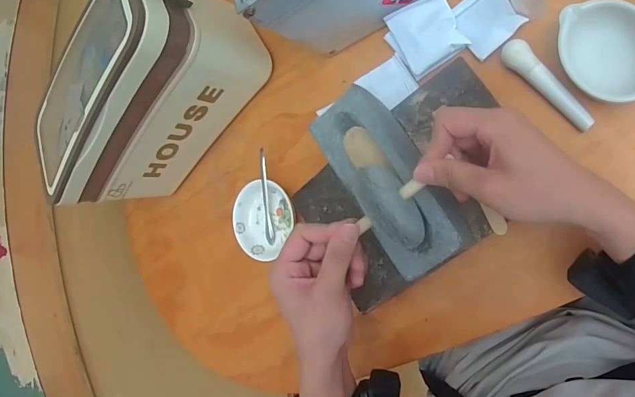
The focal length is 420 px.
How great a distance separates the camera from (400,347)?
0.437 meters

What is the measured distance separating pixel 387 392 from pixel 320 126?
10.00 inches

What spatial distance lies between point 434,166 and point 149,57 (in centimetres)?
28.3

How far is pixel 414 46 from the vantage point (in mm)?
394

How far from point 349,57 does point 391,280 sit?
250mm

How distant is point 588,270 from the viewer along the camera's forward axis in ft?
0.889

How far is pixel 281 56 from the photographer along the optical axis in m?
0.509

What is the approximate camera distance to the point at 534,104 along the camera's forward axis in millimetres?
345

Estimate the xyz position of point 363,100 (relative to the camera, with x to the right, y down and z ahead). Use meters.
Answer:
(0.037, -0.084, 0.348)

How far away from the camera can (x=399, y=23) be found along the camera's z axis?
1.321ft

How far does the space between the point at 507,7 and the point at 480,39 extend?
4.4 cm

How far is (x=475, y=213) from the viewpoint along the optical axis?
1.125ft

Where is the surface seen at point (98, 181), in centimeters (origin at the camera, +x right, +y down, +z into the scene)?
(-27.7, -2.6, 46.8)

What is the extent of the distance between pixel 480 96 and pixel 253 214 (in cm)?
30.6

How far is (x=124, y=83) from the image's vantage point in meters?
0.370

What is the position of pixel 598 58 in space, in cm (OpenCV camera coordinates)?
(22.9, -12.6, 27.9)

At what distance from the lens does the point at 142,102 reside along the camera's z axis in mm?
408

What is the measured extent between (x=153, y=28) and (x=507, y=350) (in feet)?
1.643
